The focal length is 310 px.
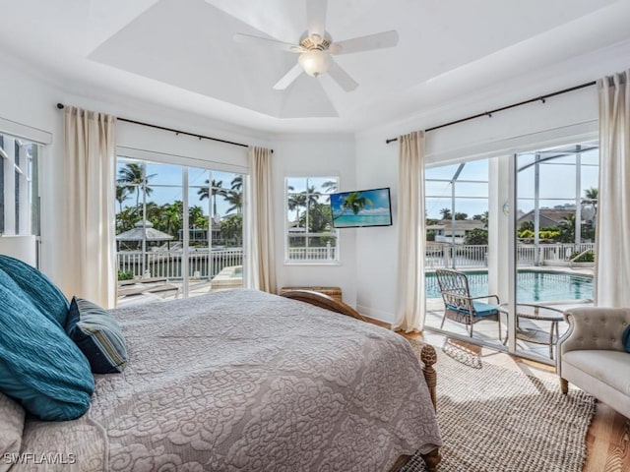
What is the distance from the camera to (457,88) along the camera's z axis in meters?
3.19

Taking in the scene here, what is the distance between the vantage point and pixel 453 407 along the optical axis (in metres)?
2.20

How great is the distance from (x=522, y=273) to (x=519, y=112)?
1619 mm

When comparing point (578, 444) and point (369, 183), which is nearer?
point (578, 444)

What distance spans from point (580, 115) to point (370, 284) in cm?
296

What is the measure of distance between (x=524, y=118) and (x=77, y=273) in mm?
4642

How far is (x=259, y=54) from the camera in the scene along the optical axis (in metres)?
3.14

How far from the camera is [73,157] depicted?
3.02m

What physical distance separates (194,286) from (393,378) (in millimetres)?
3272

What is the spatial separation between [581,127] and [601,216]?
0.79 metres

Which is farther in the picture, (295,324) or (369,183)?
(369,183)

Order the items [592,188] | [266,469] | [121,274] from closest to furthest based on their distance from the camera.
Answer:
[266,469] → [592,188] → [121,274]

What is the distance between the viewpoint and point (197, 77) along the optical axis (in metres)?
3.08

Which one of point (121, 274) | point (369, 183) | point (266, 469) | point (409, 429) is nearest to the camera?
point (266, 469)

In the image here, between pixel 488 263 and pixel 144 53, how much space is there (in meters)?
4.28

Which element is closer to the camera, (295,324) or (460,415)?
(295,324)

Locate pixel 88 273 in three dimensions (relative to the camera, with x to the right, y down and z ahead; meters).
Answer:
(-2.25, 0.38, 3.06)

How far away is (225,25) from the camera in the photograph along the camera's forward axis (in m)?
2.73

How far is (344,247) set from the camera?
4711 millimetres

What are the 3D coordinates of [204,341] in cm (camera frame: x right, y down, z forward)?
(-55, 53, 154)

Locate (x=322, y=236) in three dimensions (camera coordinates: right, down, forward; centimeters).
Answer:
(11, 1, 480)

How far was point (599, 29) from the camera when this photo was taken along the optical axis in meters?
2.26

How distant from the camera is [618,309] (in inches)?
88.4
